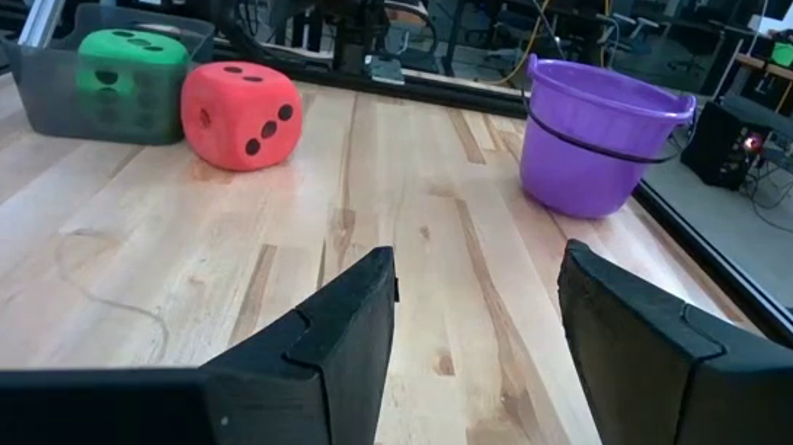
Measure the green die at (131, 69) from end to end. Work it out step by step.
Real span: about 9.9 cm
Edges: (125, 135), (136, 31)
Span in the image = sqrt((136 - 125)^2 + (135 - 31)^2) = 105 px
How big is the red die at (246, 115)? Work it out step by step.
Real span: about 10.4 cm
Edges: (182, 115), (301, 115)
Span in the image = 301 - 182 = 119 px
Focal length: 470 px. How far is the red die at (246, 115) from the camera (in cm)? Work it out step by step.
Depth = focal length * real span / span in the image = 470 * 10.4 / 119 = 41.1 cm
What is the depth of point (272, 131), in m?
0.439
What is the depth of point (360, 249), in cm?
37.5
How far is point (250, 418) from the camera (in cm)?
4.1
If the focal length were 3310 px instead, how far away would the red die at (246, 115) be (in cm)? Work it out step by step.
Depth = focal length * real span / span in the image = 3310 * 10.4 / 119 = 289.3 cm
